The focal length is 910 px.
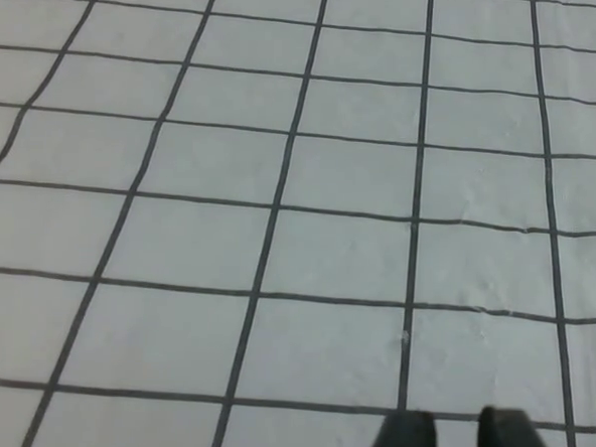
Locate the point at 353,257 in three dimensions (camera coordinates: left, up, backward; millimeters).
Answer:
(-17, -11, -284)

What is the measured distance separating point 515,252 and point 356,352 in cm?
6.7

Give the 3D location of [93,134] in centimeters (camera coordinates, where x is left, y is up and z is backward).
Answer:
(6.9, 3.0, -32.5)

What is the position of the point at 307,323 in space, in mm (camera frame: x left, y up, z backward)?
(-3, -29, -264)

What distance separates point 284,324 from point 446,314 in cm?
4.8

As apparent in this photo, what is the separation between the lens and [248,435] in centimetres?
23.7

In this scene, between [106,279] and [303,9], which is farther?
[303,9]

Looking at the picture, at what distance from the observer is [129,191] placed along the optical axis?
0.998ft

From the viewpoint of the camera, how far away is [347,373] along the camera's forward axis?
25.1 cm

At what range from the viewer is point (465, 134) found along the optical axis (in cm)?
33.0

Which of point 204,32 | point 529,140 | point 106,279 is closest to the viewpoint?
point 106,279

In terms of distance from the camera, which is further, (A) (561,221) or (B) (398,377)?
(A) (561,221)

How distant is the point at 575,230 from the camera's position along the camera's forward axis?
0.29 m

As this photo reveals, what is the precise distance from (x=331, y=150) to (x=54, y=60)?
11.3 cm

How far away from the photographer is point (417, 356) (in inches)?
10.05

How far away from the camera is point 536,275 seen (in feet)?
0.92

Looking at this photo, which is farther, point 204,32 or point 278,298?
point 204,32

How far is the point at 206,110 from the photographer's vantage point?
1.103 ft

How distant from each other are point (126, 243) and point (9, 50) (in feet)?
0.38

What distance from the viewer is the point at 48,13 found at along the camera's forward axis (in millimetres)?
380

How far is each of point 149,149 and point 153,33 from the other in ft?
0.24

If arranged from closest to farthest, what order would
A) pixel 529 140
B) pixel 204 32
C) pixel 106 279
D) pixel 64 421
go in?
pixel 64 421 → pixel 106 279 → pixel 529 140 → pixel 204 32

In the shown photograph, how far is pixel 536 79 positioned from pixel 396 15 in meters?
0.07
